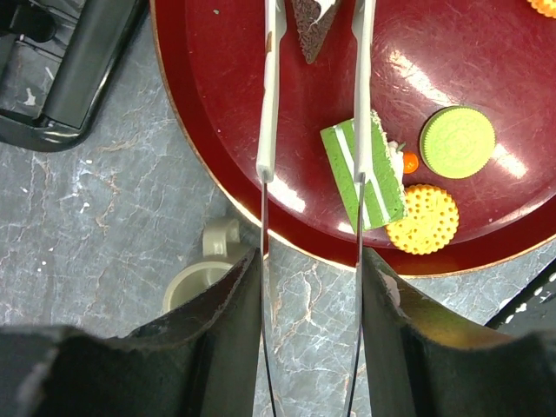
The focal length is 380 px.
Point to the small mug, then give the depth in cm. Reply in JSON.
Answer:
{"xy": [195, 281], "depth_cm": 24.9}

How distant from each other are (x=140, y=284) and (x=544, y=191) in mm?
294

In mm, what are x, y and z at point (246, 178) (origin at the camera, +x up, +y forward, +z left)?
(20, 253, 20)

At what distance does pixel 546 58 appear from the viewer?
20.9 centimetres

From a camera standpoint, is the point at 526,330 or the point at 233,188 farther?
the point at 526,330

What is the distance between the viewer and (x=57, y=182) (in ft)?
0.91

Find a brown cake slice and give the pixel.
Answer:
[312, 24]

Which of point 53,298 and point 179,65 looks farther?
point 53,298

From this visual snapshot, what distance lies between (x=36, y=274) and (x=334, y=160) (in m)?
0.24

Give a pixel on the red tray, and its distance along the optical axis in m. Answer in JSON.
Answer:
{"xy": [507, 78], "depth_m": 0.215}

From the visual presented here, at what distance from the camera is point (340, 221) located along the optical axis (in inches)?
10.02

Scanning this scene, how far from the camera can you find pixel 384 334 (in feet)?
0.27

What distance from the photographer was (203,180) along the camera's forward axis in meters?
0.26

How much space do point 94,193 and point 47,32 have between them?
0.10m

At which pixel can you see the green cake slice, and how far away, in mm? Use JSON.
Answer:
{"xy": [384, 198], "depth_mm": 210}

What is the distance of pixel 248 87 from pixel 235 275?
0.16m

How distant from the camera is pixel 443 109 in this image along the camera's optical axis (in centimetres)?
22.1

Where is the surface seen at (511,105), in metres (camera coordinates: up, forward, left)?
(0.064, 0.219, -0.145)

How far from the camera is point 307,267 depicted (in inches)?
10.72

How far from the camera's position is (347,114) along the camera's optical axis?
235 millimetres

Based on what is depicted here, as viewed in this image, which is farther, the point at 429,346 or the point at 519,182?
the point at 519,182
